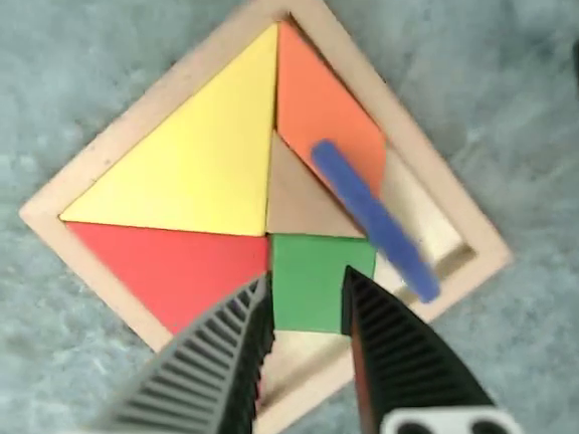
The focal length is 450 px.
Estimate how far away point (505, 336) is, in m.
0.172
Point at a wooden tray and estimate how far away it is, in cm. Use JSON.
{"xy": [447, 200], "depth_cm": 15.6}
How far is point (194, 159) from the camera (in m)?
0.152
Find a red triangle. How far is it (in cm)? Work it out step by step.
Position in the image: (172, 265)
Edge pixels: (161, 322), (168, 231)
Size in the image = √((168 − 161)² + (322 − 231)²) = 91 px
Real size ≈ 3.4 cm
Depth = focal length × real size ÷ size in the image = 450 × 3.4 ÷ 91 = 16.8 cm
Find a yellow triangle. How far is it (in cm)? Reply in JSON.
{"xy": [202, 160], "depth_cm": 15.2}
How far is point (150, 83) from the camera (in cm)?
15.3
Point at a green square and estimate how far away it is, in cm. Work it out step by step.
Position in the image: (320, 275)
Edge pixels: (318, 331), (324, 236)
Size in the image = √((324 − 318)² + (331 − 236)²) = 95 px
Real size ≈ 3.4 cm
Depth = focal length × real size ÷ size in the image = 450 × 3.4 ÷ 95 = 16.1 cm
